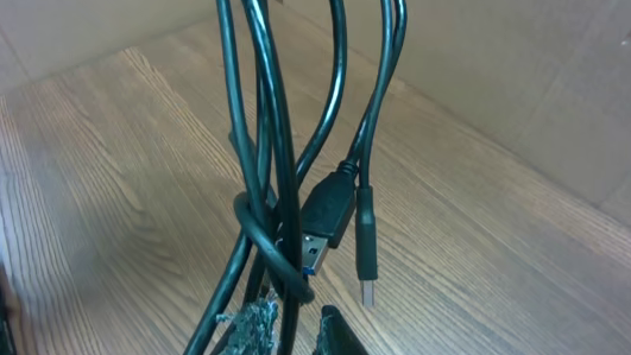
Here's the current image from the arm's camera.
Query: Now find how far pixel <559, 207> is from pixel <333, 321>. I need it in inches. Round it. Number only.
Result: 24
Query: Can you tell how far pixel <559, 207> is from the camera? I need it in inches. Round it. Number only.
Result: 23
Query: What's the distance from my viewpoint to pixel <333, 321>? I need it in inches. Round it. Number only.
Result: 3
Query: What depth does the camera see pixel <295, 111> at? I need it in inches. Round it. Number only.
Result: 28
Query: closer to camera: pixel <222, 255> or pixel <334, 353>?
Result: pixel <334, 353>
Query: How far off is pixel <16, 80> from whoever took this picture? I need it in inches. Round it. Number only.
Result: 30
